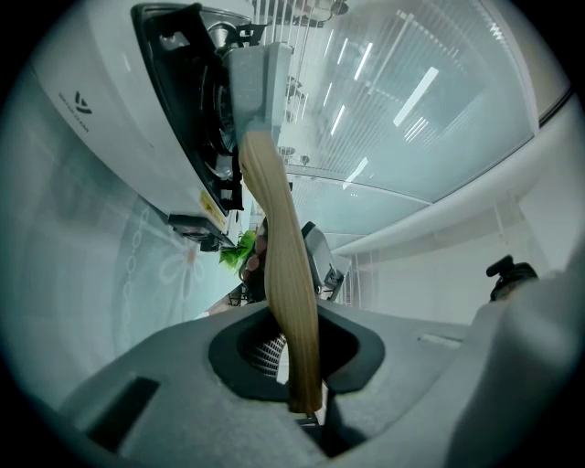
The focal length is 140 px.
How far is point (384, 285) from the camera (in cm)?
248.4
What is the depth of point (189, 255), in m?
0.201
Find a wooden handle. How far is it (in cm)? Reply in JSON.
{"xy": [287, 273], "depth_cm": 7.4}
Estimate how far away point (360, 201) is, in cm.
103.7
